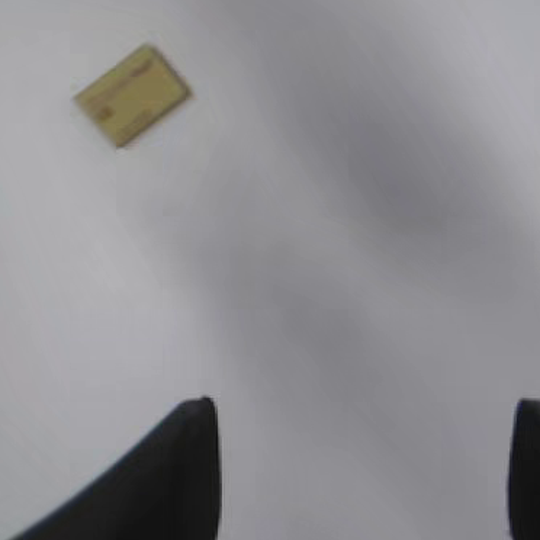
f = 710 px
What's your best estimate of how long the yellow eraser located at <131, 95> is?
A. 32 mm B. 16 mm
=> A.
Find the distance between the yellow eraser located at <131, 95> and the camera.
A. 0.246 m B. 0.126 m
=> A.
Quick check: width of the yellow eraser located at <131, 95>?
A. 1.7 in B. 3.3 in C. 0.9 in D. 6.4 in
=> C.
